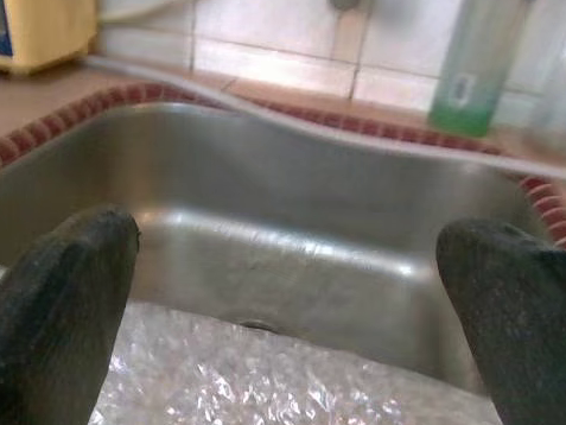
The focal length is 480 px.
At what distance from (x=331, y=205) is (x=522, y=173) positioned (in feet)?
0.591

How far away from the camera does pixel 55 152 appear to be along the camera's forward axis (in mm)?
394

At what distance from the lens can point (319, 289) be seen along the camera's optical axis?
0.500m

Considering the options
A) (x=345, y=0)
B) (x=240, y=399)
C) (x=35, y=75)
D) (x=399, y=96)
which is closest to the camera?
(x=240, y=399)

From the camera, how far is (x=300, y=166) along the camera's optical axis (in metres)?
0.492

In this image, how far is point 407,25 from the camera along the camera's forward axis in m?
0.495

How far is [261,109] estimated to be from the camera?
1.579ft

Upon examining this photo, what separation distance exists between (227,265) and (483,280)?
1.440 feet

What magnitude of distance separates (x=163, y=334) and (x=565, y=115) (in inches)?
16.68

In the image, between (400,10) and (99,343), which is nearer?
(99,343)

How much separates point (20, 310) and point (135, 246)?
0.138 ft

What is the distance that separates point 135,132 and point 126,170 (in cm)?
4.1

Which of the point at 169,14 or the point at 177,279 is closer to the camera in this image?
the point at 177,279

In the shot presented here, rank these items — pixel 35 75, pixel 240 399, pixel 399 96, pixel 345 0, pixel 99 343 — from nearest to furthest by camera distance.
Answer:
pixel 99 343, pixel 240 399, pixel 345 0, pixel 35 75, pixel 399 96

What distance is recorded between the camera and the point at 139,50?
0.568 metres

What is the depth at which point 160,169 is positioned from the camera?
0.513 meters

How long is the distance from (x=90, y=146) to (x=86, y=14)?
16.8 cm

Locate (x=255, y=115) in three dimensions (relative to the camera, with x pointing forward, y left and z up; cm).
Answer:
(47.9, 2.7, 9.8)

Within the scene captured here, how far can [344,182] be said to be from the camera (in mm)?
488

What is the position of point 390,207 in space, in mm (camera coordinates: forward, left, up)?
(489, -109, 6)

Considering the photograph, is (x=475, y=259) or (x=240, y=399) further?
(x=240, y=399)

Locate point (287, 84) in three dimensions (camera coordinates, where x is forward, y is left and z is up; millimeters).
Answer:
(552, -6, 149)

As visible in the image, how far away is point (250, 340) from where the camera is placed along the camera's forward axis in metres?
0.161
